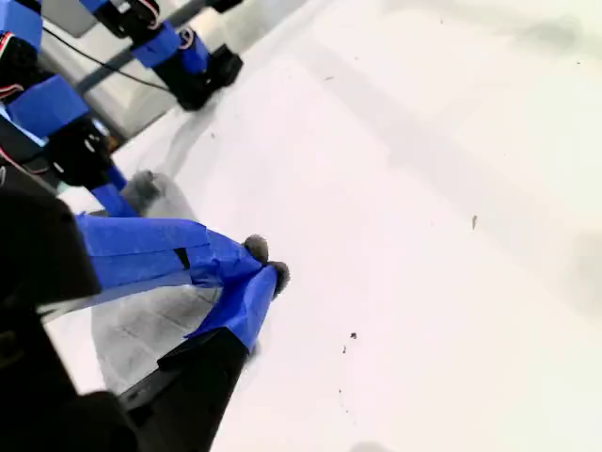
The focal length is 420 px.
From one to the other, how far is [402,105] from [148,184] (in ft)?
1.09

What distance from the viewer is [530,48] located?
0.28m

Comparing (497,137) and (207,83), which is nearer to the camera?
(497,137)

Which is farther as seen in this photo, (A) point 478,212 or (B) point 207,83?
(B) point 207,83

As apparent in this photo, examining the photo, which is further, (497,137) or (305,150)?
(305,150)

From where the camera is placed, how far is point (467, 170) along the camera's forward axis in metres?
0.24

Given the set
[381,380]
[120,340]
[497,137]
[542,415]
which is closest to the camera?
[542,415]

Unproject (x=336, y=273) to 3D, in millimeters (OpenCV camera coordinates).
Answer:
(19, 29, 252)

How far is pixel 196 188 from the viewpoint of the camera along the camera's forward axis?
1.453 feet

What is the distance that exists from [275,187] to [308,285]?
12.0 centimetres

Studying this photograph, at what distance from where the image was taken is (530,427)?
0.15 m

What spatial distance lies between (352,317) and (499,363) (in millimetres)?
76

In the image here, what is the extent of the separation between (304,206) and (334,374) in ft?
0.44

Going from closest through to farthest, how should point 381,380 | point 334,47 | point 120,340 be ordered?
point 381,380, point 120,340, point 334,47

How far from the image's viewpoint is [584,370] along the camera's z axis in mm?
152

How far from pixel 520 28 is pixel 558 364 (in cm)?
24.0

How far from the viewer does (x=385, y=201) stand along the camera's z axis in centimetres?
26.7

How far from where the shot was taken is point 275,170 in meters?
0.37

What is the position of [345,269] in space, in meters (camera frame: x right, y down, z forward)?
(0.024, 0.026, 0.249)

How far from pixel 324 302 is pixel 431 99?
16.9 centimetres

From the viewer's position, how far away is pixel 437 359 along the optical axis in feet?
0.61

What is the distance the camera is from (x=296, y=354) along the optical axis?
0.23 m

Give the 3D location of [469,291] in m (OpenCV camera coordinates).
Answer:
(0.077, 0.031, 0.197)
